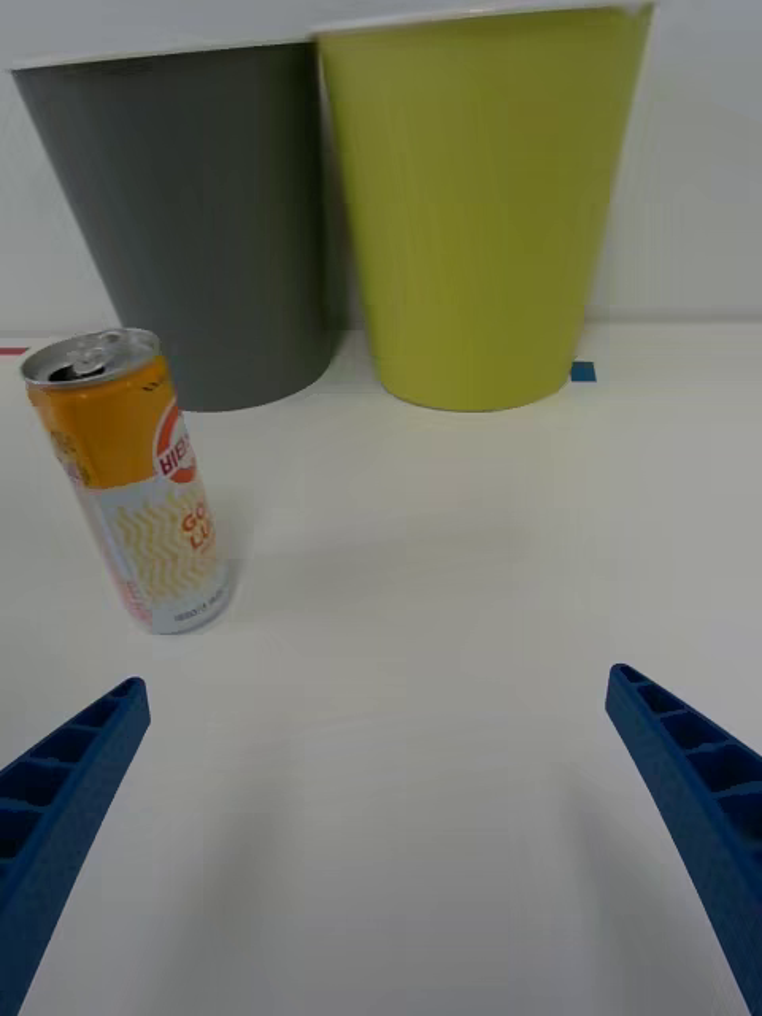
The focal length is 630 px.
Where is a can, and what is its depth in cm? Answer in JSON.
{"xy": [142, 480], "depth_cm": 24.5}
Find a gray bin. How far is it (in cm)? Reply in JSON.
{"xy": [191, 215], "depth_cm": 38.8}
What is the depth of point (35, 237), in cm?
60.1
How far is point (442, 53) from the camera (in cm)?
30.7
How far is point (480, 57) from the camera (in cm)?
30.5
